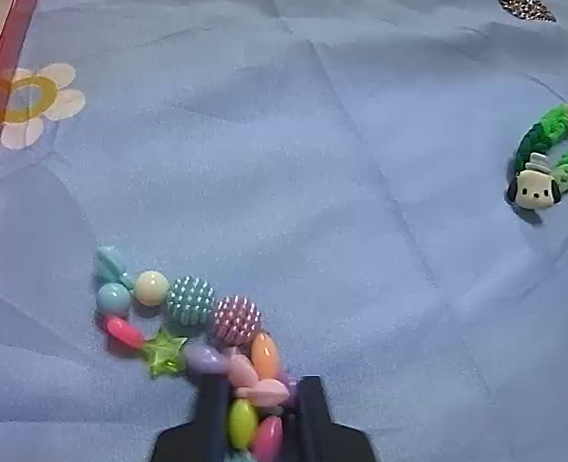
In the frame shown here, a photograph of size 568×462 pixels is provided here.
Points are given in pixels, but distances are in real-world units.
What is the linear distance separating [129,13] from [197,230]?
11.6 cm

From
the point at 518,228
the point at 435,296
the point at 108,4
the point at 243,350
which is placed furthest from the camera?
the point at 108,4

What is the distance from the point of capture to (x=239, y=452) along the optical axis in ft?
0.361

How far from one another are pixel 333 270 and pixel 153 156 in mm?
69

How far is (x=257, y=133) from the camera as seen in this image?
0.165 meters

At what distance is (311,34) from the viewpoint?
0.200 m

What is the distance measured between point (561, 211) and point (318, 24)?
13.6 centimetres

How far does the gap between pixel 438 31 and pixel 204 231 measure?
16.7cm

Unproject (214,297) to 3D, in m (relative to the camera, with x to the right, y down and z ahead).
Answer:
(-0.019, 0.019, 0.132)

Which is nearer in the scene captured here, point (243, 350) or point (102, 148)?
point (243, 350)

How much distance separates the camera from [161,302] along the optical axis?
126 millimetres

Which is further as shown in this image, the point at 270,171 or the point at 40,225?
the point at 270,171

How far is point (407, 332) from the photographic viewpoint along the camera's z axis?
0.453ft

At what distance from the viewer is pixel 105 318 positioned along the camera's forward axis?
4.80 inches

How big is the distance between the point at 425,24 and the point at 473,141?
0.271ft

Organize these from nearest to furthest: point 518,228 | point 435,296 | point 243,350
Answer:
point 243,350 → point 435,296 → point 518,228

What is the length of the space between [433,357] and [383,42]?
0.143 metres

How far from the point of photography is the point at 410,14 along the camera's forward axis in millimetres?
231

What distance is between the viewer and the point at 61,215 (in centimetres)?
13.5

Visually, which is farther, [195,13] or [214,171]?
[195,13]

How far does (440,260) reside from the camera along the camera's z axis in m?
0.154

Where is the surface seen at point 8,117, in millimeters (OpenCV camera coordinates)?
(-101, -44, 150)

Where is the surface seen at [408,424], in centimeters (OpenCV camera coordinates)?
(3.6, 5.4, 12.3)
